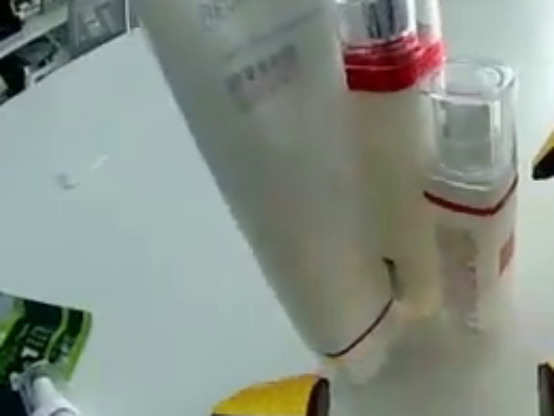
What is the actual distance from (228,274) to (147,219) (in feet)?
0.337

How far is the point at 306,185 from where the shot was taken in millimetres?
124

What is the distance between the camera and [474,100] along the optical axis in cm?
11.6

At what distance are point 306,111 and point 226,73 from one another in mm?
27

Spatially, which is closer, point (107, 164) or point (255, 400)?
point (255, 400)

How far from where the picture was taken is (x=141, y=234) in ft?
1.053

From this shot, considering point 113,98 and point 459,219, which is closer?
point 459,219

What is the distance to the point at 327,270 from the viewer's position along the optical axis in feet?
0.470

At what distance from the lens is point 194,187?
1.140 feet

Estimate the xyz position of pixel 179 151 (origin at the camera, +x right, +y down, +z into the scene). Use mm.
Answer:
(-91, -48, 404)

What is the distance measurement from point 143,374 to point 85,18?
2126 millimetres

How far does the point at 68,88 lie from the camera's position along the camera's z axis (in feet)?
2.361

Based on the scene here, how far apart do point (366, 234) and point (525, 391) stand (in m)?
0.096

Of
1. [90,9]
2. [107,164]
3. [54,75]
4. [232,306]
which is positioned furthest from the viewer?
[90,9]

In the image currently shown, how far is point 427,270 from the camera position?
17.7 centimetres

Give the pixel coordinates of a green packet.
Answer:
(9, 368)

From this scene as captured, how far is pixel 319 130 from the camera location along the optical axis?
122mm

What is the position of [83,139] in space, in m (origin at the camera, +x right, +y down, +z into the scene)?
(-0.240, -0.073, 0.504)

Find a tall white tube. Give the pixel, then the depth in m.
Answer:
(264, 79), 0.106 m

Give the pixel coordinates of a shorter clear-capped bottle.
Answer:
(472, 196)

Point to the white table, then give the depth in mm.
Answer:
[166, 291], 268 mm
